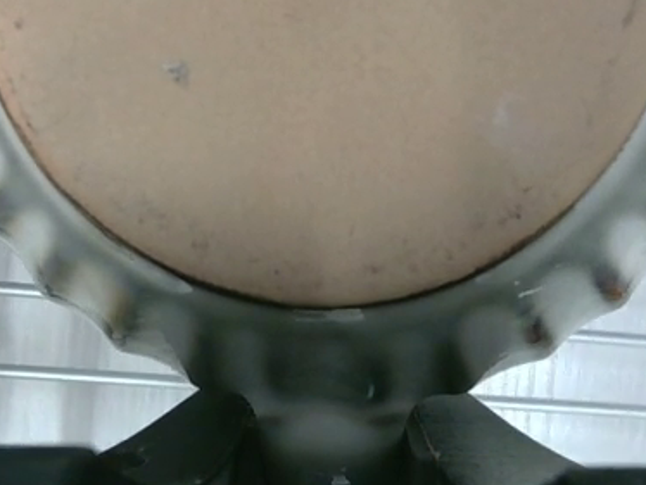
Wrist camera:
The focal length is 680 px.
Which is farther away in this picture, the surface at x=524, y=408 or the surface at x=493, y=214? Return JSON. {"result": "surface at x=524, y=408"}
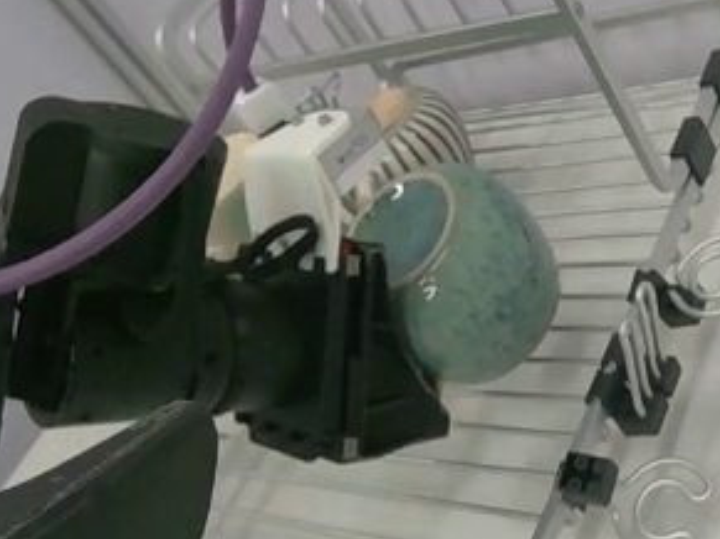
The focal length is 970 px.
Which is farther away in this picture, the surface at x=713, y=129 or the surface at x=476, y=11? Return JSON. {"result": "surface at x=476, y=11"}
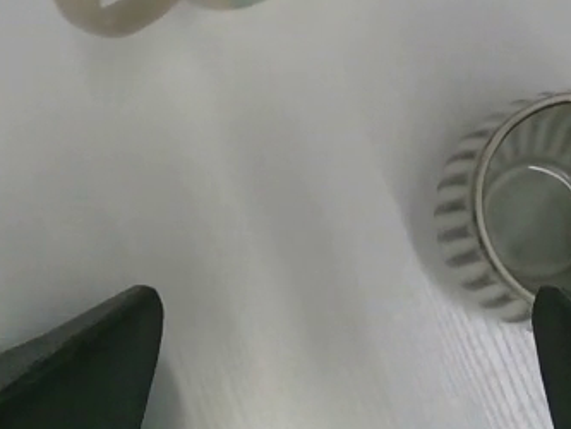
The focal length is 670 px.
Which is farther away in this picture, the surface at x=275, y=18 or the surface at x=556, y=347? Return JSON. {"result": "surface at x=275, y=18"}
